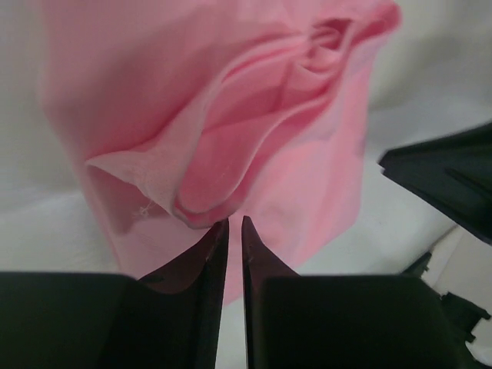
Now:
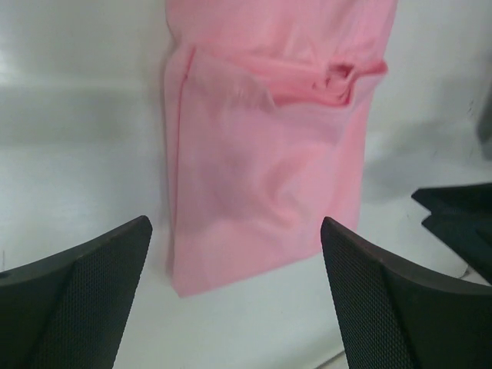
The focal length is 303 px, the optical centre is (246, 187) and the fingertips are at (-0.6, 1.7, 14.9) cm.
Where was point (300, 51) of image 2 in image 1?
[265, 10]
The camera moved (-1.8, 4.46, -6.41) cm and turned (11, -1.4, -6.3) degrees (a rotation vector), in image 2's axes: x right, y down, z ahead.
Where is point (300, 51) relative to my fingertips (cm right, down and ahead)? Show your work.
In image 1: (265, 10)
Lens distortion: small
Corrected for the turn = (265, 10) rotated by (-11, 1.4, 6.3) degrees = (285, 84)
Shift in y = 84 − 51 = 33 px
Pixels from centre = 84 − 187 = -103 px
Depth = (focal length × move down − pixels from centre × move ahead) ÷ shift = (303 × 4.46 − (-103) × (-6.41)) ÷ 33 = (1351.38 − 660.23) ÷ 33 = 691.15 ÷ 33 = 20.9 cm
Right of the camera = (x − centre x) × depth ÷ focal length = (300 − 246) × 20.9 ÷ 303 = 3.7 cm
Down from the camera = (y − centre y) × depth ÷ focal length = (51 − 187) × 20.9 ÷ 303 = -9.4 cm
Offset = (right, down, depth) − fingertips = (3.7, -9.4, 20.9) − (-0.6, 1.7, 14.9) = (4.3, -11.1, 6.0) cm
Is that point where the fingertips would close? no
